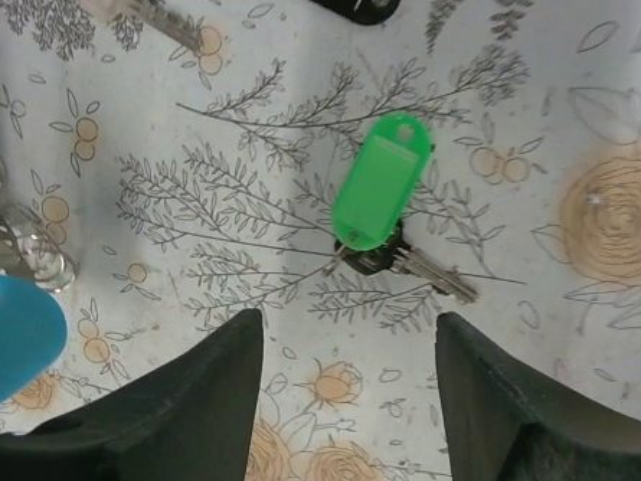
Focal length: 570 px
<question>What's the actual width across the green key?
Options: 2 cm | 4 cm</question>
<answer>2 cm</answer>
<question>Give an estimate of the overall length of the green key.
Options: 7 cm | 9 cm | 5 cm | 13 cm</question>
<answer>5 cm</answer>
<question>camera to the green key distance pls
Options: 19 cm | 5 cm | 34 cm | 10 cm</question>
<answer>19 cm</answer>
